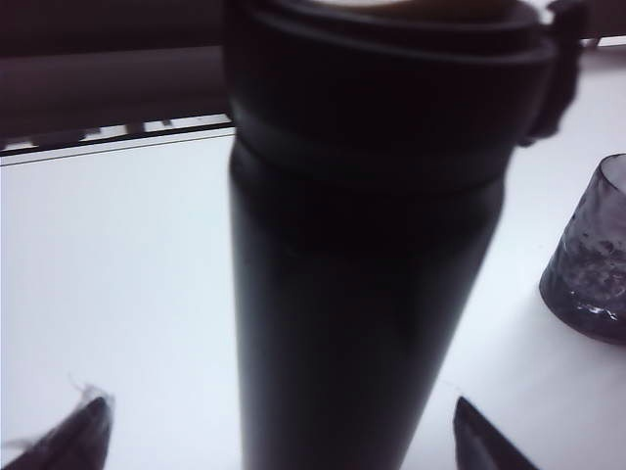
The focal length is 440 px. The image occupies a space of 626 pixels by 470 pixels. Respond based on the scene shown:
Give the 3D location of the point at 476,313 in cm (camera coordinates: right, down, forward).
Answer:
(10.3, 5.1, 29.4)

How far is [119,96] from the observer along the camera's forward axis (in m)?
0.484

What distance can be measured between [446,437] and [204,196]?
25.4 centimetres

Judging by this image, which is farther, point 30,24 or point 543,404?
point 30,24

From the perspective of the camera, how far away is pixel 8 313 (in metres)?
0.259

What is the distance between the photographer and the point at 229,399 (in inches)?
9.05

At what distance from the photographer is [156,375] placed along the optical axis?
0.777ft

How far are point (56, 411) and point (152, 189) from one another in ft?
0.650

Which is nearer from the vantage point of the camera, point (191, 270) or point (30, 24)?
point (191, 270)

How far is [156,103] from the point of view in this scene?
500 millimetres

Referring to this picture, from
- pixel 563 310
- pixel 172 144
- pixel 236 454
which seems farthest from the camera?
pixel 172 144

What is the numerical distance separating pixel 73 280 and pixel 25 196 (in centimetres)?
11.3

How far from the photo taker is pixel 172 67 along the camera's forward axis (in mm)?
492

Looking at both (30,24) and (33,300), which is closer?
(33,300)

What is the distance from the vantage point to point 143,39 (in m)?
0.496

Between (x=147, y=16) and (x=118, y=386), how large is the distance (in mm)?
414

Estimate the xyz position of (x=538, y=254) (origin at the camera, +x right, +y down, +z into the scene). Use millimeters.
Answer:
(171, 14, 351)

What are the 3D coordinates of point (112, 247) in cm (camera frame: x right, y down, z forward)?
(-14.5, 0.8, 31.1)

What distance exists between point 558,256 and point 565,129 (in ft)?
1.094

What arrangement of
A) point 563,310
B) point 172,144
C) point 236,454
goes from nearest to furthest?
point 236,454
point 563,310
point 172,144

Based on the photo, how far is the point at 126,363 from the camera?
0.789ft

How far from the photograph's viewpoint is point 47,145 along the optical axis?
409mm

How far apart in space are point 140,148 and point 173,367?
0.831ft
